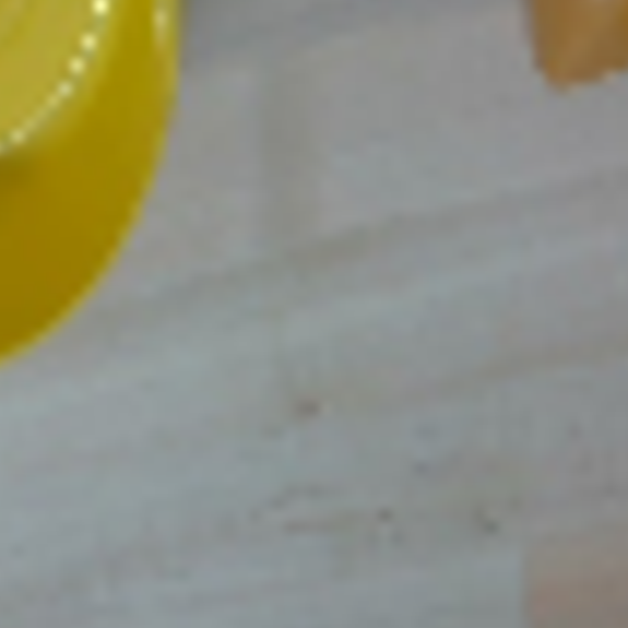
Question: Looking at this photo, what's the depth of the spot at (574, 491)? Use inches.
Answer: 14.5 inches

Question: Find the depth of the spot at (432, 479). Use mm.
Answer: 364 millimeters

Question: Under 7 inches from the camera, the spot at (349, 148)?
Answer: no

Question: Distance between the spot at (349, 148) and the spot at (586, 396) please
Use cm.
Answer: 7.6 centimeters

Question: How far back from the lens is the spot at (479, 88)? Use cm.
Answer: 33.3 centimeters

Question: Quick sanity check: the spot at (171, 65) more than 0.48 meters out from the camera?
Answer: no

